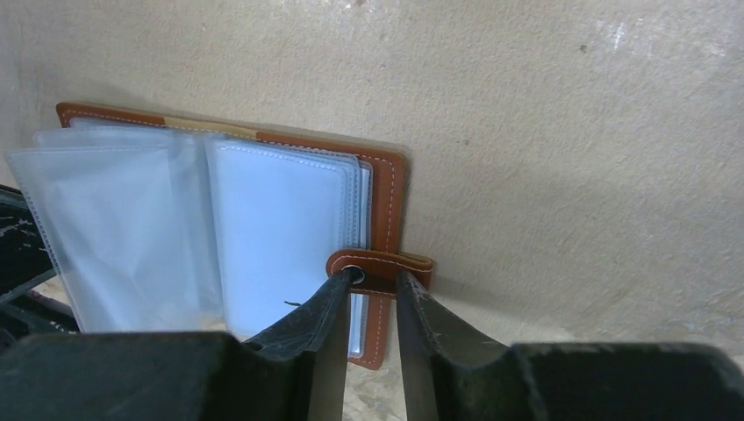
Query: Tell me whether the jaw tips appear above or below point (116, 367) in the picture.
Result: above
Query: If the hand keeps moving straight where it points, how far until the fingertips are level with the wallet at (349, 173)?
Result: about 0.025 metres
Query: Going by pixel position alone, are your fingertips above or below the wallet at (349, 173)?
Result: below
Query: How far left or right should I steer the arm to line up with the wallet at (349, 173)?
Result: left: 0.009 metres
